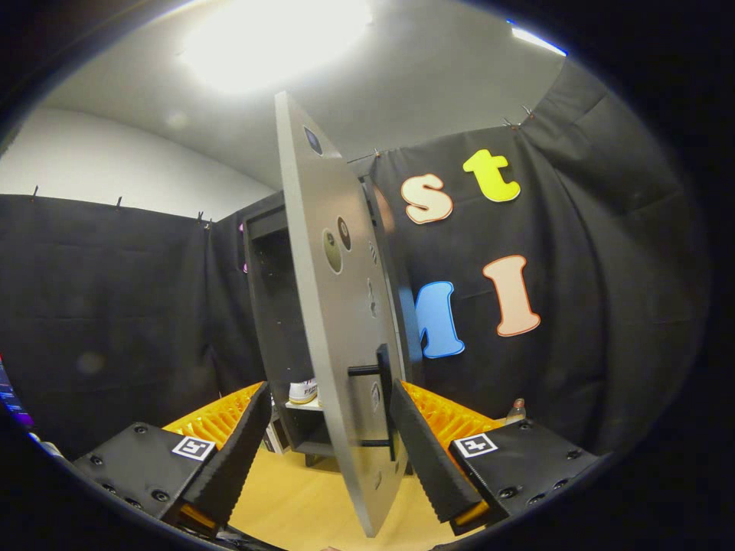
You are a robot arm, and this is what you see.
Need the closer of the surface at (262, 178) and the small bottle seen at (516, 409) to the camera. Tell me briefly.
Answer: The small bottle seen at (516, 409) is the nearer one.
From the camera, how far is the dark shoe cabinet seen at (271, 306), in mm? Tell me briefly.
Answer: Roughly 655mm.
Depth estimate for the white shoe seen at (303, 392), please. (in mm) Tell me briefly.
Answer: It's roughly 573mm from the lens.
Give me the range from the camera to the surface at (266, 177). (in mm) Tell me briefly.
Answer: Its depth is about 2411mm.
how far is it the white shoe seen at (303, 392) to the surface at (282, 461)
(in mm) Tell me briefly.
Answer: Close to 390mm.
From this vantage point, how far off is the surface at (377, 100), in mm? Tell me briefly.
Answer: The depth is 1487mm.
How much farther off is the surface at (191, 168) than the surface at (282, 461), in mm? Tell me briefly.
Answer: Roughly 1068mm.
